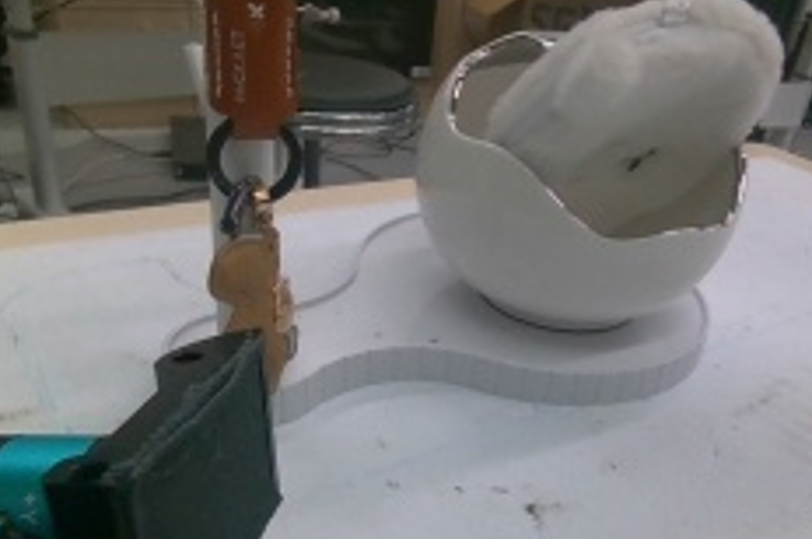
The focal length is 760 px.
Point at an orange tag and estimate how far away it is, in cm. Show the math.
Pixel: (250, 15)
Edges: (208, 64), (292, 64)
Size in pixels = 292 - 208 = 84 px
Actual size ≈ 2.3 cm
Depth = focal length × actual size / size in pixels = 760 × 2.3 / 84 = 20.8 cm
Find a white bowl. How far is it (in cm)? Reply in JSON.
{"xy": [572, 278], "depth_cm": 28.5}
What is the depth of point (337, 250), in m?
0.365
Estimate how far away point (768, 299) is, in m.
0.416
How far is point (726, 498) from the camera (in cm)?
26.8
